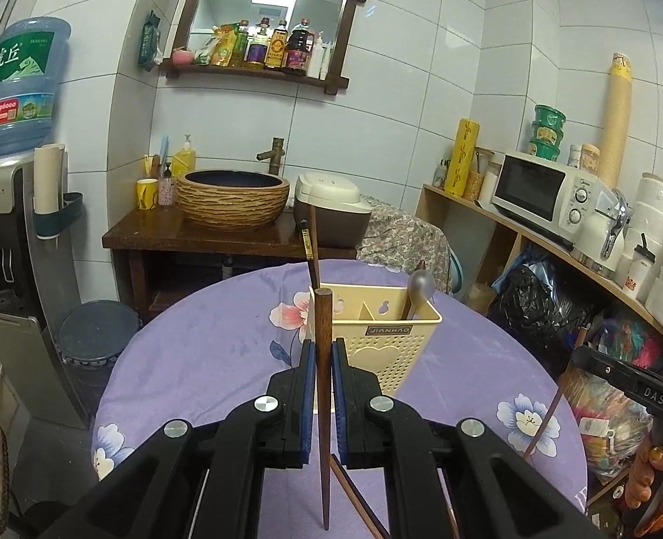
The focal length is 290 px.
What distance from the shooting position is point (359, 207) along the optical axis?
2.726ft

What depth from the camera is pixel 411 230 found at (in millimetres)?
925

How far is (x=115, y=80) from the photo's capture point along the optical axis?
0.53 meters

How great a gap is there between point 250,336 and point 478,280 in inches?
44.65

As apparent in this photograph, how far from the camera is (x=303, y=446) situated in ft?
0.21

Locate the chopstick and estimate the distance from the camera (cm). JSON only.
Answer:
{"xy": [323, 406], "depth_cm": 13.0}

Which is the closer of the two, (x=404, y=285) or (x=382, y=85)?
(x=404, y=285)

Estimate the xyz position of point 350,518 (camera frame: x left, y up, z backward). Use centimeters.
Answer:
(-2.1, -25.1, -21.7)

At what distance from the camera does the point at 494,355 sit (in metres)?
0.51

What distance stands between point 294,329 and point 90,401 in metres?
0.74

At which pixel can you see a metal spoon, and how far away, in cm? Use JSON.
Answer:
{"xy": [419, 284], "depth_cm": 33.7}

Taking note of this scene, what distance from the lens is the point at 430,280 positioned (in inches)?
13.33

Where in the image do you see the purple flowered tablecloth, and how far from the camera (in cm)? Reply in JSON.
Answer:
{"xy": [209, 359], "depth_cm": 38.0}

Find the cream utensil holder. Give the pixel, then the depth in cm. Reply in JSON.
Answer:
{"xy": [394, 348], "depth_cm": 31.1}

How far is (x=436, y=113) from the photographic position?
123.0 cm

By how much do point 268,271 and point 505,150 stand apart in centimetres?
116.0

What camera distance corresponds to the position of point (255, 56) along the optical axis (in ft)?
2.83

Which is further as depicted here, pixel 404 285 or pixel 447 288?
pixel 447 288

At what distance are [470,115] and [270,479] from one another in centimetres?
165.2

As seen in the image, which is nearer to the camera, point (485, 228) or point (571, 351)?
point (571, 351)

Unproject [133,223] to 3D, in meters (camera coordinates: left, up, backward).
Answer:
(0.639, 0.152, -0.784)
